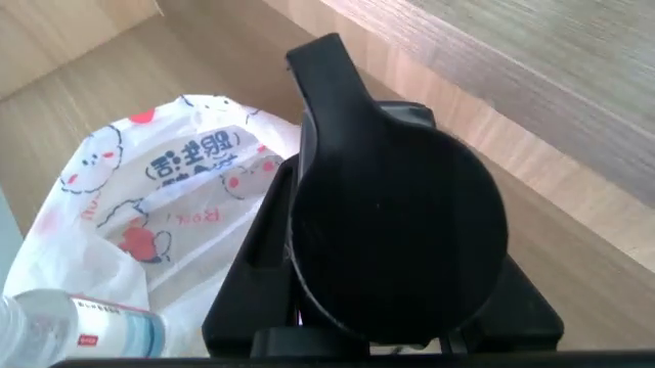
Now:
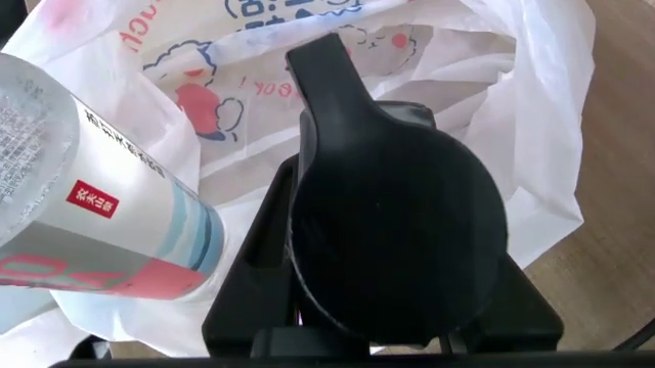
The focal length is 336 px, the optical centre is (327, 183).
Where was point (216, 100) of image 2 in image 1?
[151, 235]
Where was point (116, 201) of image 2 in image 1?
[97, 337]
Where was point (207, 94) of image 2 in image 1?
[144, 232]
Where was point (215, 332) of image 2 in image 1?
on the gripper
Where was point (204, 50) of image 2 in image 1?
[137, 206]
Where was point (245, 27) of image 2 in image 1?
[162, 184]
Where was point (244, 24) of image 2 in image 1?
[161, 182]
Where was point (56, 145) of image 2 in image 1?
[69, 324]
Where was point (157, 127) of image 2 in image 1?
[113, 264]
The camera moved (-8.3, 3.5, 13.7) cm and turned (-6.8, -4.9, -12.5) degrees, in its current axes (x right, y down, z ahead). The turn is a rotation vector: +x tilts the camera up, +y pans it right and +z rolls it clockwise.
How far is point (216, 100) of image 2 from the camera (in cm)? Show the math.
Match in image 1: (151, 235)
Lens distortion: small
Without the rotation = (151, 235) rotated by (6.8, 4.9, 12.5) degrees = (184, 159)
Parallax in y = 159 - 100 = 59 px
Pixels from centre = 159 - 183 = -24 px
Depth = (focal length × move down - pixels from centre × move ahead) / parallax = (336 × 3.5 - (-24) × 13.7) / 59 = (1176 - (-328.8)) / 59 = 1504.8 / 59 = 25.5 cm
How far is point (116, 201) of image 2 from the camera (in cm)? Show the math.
Match in image 1: (97, 337)
Lens distortion: small
Without the rotation = (97, 337) rotated by (6.8, 4.9, 12.5) degrees = (123, 240)
Parallax in y = 240 - 201 = 39 px
Pixels from centre = 240 - 183 = 57 px
Depth = (focal length × move down - pixels from centre × move ahead) / parallax = (336 × 3.5 - 57 × 13.7) / 39 = (1176 - 780.9) / 39 = 395.1 / 39 = 10.1 cm
